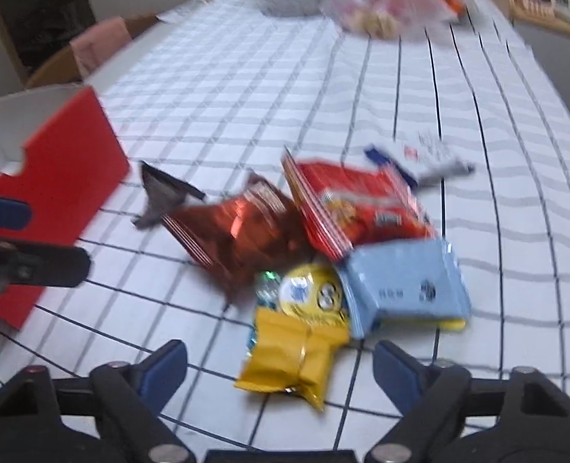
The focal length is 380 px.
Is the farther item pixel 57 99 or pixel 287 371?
pixel 57 99

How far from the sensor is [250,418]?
0.20 metres

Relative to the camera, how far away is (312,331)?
209mm

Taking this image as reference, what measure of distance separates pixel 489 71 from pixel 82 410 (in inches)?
22.27

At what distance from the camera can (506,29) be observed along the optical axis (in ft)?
1.80

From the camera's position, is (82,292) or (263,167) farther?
(263,167)

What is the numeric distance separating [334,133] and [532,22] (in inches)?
23.38

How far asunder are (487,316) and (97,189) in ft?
1.14

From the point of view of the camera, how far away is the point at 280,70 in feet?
1.58

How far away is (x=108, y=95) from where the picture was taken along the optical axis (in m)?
0.53

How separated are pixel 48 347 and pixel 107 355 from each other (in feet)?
0.20

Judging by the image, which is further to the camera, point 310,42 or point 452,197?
point 310,42

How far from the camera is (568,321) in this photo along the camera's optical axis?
202 mm

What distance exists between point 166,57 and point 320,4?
296 millimetres

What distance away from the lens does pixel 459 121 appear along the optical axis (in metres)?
0.36

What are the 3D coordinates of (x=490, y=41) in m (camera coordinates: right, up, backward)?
(0.345, 0.327, -0.512)

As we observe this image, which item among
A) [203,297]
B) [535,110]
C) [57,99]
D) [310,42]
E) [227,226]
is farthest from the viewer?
[310,42]

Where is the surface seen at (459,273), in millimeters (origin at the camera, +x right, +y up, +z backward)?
(110, -25, -221)

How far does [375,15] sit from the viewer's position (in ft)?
1.65

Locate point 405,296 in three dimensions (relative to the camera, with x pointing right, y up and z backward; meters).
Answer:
(0.069, -0.036, -0.206)

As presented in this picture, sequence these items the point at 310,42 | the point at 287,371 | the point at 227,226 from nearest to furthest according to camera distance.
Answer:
the point at 287,371 < the point at 227,226 < the point at 310,42

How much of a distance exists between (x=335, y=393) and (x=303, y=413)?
22 mm

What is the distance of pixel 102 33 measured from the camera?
76.4 centimetres
